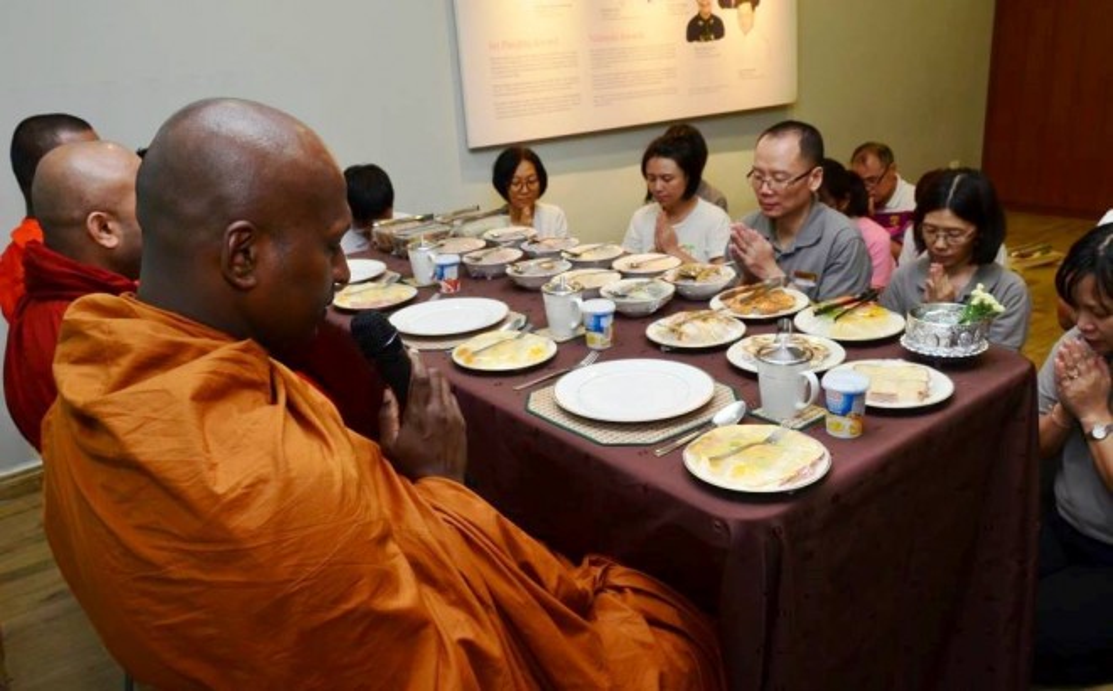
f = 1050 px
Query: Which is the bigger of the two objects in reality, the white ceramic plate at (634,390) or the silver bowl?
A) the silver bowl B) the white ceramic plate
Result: B
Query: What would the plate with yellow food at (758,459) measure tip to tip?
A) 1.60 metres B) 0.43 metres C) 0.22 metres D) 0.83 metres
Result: C
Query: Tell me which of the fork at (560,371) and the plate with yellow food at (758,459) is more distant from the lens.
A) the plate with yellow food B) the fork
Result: B
